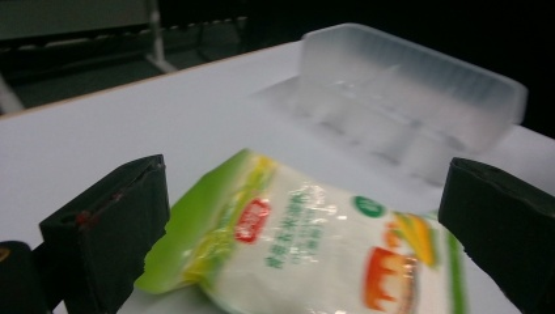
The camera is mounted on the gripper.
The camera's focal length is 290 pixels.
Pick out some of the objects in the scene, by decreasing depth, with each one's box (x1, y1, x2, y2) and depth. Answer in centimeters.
clear plastic container: [295, 24, 526, 184]; 40.4 cm
green white food package: [136, 149, 466, 314]; 20.5 cm

